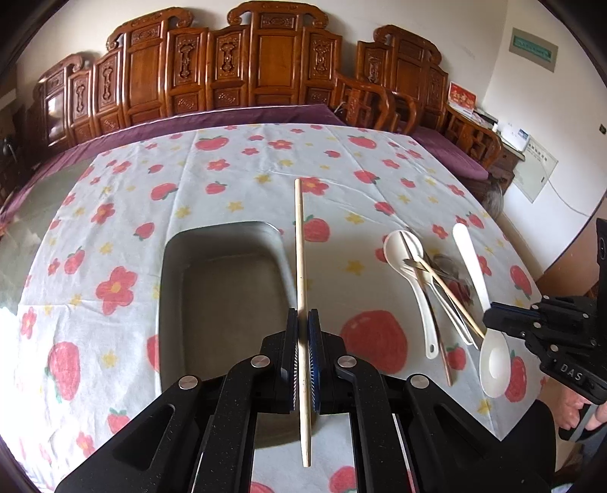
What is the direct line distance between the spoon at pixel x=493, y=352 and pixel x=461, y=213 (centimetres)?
They're about 37.4 cm apart.
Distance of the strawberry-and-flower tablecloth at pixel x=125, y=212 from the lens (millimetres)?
I'd say 304 mm.
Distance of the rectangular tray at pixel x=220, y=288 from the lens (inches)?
Around 9.7 in.
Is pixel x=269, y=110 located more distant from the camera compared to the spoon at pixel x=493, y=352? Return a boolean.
true
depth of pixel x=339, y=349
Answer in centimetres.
9.0 cm from the camera.
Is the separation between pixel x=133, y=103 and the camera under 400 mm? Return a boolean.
false
